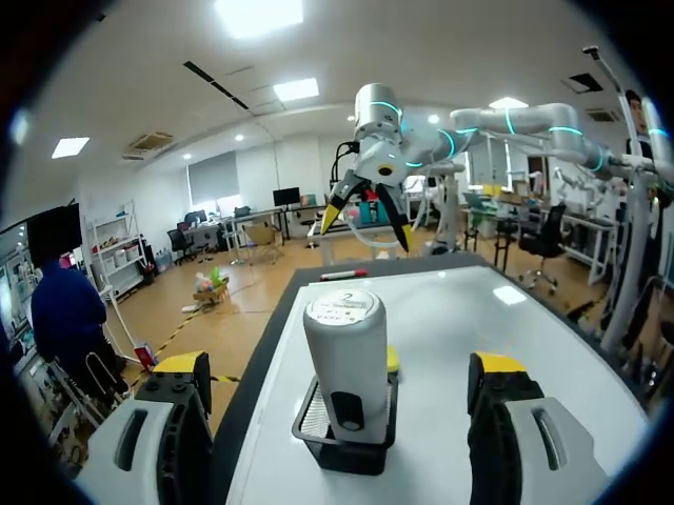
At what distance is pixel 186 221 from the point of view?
4456 mm

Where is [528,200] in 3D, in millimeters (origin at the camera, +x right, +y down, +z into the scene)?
(3340, -1086, 2864)

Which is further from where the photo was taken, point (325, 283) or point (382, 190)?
point (325, 283)

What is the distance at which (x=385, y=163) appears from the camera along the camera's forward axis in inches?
12.77

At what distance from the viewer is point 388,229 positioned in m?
1.541

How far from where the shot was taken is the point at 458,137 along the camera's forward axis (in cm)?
54.9

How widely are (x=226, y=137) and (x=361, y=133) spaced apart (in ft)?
14.759

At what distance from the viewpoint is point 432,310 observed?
444 mm

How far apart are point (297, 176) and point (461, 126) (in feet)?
15.253

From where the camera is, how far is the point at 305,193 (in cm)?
487.1

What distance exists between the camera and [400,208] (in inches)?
15.23

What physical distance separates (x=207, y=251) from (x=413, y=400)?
5628 mm

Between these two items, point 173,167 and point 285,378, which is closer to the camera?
point 285,378

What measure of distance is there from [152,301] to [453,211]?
13.784 ft

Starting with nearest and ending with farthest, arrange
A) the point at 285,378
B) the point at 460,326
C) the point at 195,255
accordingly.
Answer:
the point at 285,378, the point at 460,326, the point at 195,255

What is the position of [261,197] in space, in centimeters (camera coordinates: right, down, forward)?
(-188.7, -148.6, 483.7)

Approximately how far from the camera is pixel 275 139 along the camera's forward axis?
4.452m
